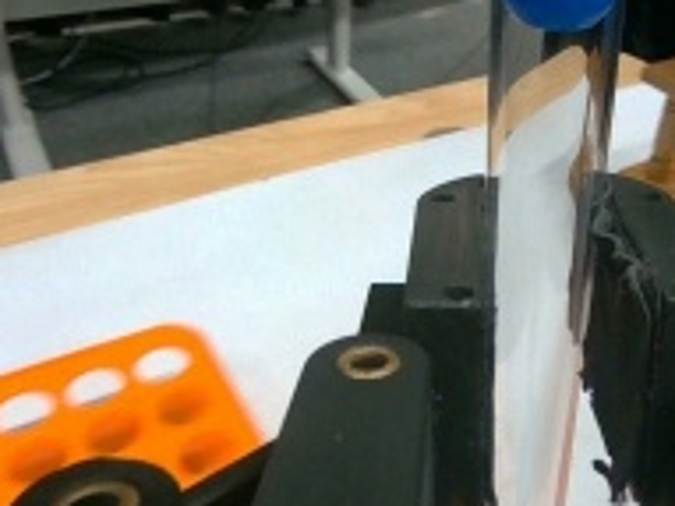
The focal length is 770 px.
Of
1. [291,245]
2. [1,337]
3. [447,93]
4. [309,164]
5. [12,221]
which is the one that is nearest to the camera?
[1,337]

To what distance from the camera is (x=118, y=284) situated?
0.396m

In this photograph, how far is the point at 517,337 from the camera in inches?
3.18

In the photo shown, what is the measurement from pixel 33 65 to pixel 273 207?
1.738 metres

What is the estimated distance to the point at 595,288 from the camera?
0.088 metres

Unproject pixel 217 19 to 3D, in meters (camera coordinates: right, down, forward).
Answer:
(-0.342, -0.681, 2.294)

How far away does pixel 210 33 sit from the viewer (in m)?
2.219

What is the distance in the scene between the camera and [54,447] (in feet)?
0.852

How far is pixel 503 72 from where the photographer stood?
0.228 feet

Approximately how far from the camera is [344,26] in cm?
190.9

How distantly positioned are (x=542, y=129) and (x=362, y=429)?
3.2cm

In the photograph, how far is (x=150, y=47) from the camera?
2.134 meters

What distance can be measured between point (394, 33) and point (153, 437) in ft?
7.084

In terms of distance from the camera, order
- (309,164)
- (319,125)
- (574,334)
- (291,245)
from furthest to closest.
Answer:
(319,125)
(309,164)
(291,245)
(574,334)

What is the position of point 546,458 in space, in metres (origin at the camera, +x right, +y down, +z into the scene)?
(0.024, 0.024, 0.088)

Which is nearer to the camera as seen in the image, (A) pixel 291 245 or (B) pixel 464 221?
(B) pixel 464 221

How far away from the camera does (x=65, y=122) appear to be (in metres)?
1.806

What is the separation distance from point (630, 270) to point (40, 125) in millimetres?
1865

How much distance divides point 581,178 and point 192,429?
0.213 metres

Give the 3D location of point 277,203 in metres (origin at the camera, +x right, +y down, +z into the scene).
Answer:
(-0.033, -0.029, 0.453)

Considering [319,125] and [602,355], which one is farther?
[319,125]

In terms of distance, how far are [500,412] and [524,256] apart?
0.020 meters

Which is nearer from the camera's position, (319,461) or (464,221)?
(319,461)
